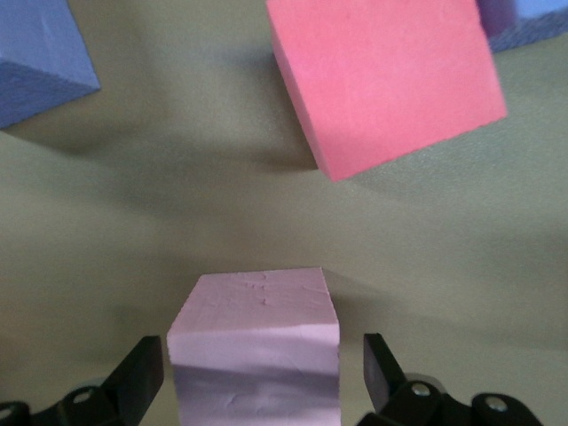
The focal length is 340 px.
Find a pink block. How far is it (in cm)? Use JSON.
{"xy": [253, 336], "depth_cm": 11.8}
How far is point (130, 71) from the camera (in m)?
0.163
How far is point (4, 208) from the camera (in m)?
0.176
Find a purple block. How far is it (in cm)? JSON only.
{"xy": [46, 67], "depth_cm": 13.2}
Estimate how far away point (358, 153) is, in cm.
10.9
